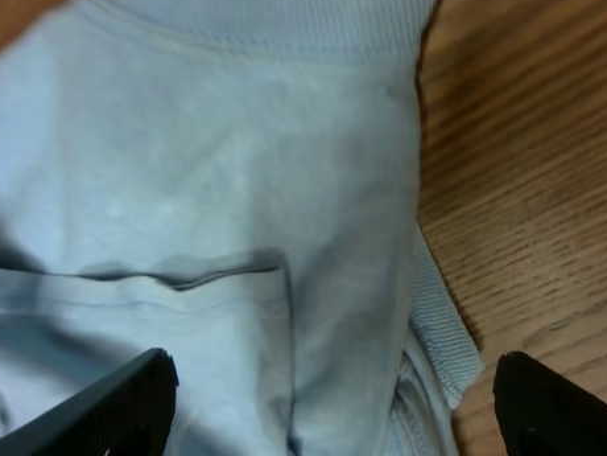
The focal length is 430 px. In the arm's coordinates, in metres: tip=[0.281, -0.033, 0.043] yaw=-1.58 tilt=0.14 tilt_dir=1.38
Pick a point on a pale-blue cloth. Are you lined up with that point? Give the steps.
Pale-blue cloth: at (177, 169)
Going straight down, the gripper lands at: (349, 296)
Gap right in the image ≈ -0.050 m
Gap up in the image ≈ 0.035 m
Image right, in the arm's axes = (cos(yaw), sin(yaw)) = (cos(-1.58), sin(-1.58)) = (-0.009, -1.000)
Image up, in the arm's axes = (-sin(yaw), cos(yaw)) = (1.000, -0.009)
Move = gap right × image right + gap up × image up = -0.050 × (-0.009, -1.000) + 0.035 × (1.000, -0.009) = (0.035, 0.050) m
Goal = tip + move = (0.281, -0.033) + (0.035, 0.050) = (0.316, 0.017) m
Distance to move = √(0.035² + 0.050²) = 0.061 m
Lined up (within 0.02 m)? 0.061 ≥ 0.02, so no
